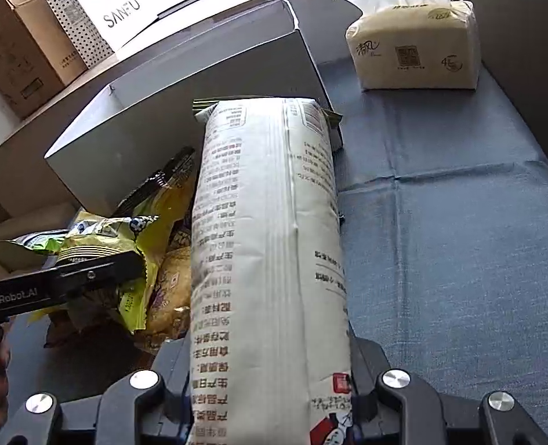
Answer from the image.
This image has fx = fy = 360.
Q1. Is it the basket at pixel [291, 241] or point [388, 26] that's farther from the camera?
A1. I can't find the basket in this picture.

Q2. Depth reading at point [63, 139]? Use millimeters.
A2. 356 mm

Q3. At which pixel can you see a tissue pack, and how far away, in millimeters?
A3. [413, 46], 311 mm

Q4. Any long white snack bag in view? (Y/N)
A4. Y

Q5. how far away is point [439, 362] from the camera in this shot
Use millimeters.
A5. 166 mm

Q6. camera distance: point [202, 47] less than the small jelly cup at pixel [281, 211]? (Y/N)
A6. There isn't a small jelly cup in this view.

